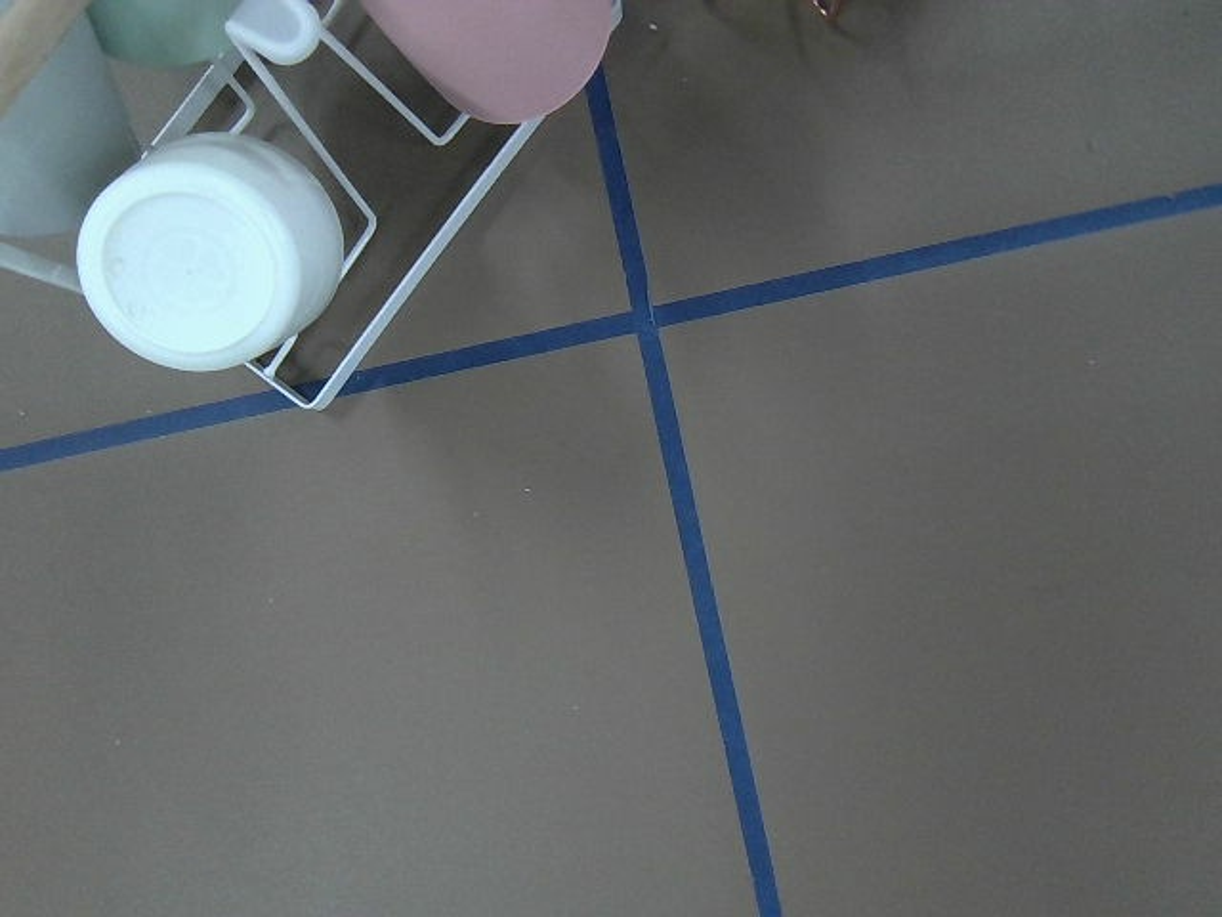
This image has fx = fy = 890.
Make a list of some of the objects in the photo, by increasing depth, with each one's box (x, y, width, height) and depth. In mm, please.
1. white cup: [78, 134, 266, 237]; 243 mm
2. white cup: [0, 17, 139, 220]; 295 mm
3. pink cup: [363, 0, 250, 124]; 302 mm

